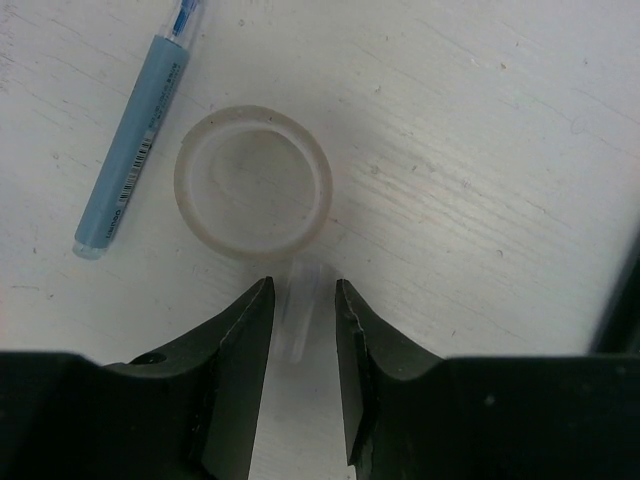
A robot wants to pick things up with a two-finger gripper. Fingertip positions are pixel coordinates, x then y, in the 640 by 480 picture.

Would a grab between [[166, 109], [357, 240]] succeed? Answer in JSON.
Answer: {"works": true}

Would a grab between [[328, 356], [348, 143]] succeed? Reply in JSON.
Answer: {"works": false, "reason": "slips"}

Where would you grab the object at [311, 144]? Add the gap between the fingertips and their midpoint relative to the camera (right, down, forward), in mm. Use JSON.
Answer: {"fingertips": [[211, 82], [301, 275]], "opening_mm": 73, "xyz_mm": [-22, -22, 137]}

